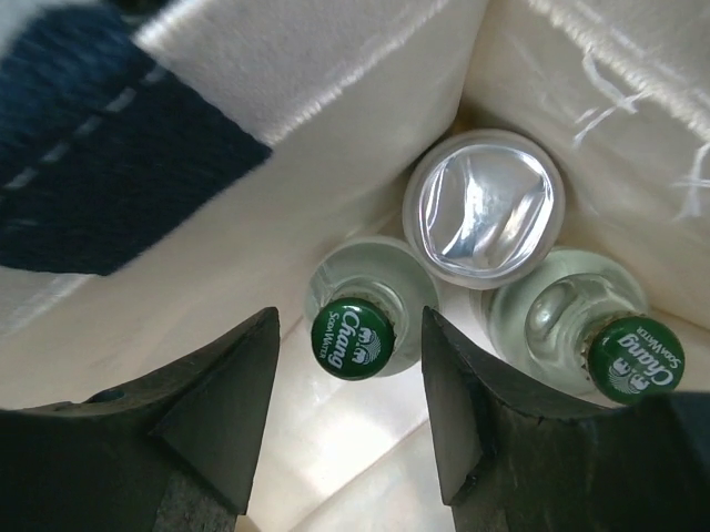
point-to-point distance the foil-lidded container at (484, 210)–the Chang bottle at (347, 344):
6.4 cm
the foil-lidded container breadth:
5.3 cm
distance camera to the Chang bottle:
13.6 cm
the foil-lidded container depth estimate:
14.7 cm
